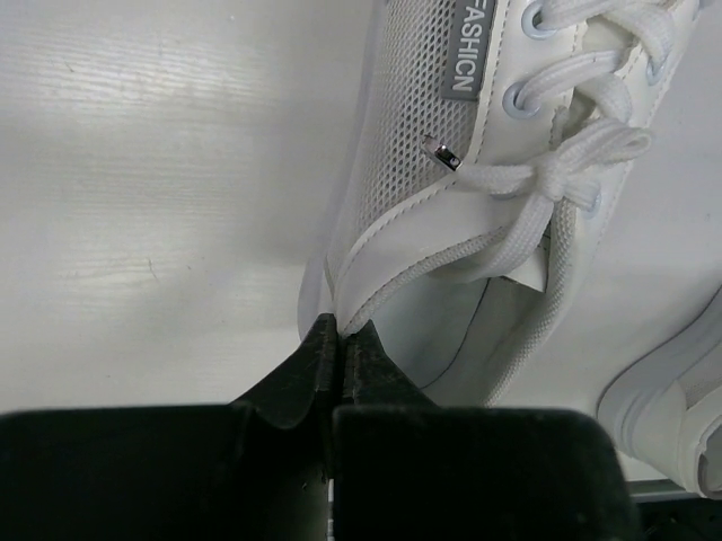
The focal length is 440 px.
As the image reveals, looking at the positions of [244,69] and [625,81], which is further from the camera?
[244,69]

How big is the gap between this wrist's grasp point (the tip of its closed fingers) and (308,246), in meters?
0.13

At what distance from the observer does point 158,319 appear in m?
0.27

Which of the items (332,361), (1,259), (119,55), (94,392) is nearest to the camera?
(332,361)

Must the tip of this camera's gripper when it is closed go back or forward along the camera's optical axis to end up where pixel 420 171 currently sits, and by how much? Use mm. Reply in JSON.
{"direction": "back", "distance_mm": 23}

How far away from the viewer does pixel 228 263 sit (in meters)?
0.27

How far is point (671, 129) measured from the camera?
0.944ft

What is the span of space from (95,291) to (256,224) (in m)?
0.10

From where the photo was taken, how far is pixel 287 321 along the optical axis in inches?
11.35

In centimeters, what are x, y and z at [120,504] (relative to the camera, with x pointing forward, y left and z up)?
(3.0, 1.7, -1.5)

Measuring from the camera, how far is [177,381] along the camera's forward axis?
0.29m

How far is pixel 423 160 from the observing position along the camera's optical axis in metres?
0.13

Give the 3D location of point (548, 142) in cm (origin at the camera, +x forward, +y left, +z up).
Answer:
(12.2, -5.1, 3.7)

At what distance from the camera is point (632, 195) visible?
0.30m

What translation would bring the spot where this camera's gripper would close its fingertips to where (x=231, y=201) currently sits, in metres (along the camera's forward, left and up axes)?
(0.109, 0.072, 0.061)

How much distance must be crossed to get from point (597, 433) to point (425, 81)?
115 mm

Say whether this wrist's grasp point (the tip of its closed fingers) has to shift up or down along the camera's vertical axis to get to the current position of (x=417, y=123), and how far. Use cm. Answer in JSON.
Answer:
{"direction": "up", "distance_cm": 6.1}

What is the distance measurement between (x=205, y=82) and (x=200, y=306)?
0.13m

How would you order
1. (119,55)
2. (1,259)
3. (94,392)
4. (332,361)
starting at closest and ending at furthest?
(332,361) < (119,55) < (1,259) < (94,392)

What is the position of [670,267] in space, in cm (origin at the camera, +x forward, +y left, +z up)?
(32.2, -22.6, 0.7)

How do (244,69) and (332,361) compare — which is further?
(244,69)

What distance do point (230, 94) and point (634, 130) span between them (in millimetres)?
201

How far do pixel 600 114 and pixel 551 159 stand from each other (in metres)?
0.02

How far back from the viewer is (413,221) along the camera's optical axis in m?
0.12

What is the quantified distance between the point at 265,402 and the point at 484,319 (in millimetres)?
102

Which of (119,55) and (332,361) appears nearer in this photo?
(332,361)

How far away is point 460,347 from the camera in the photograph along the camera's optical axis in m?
0.17
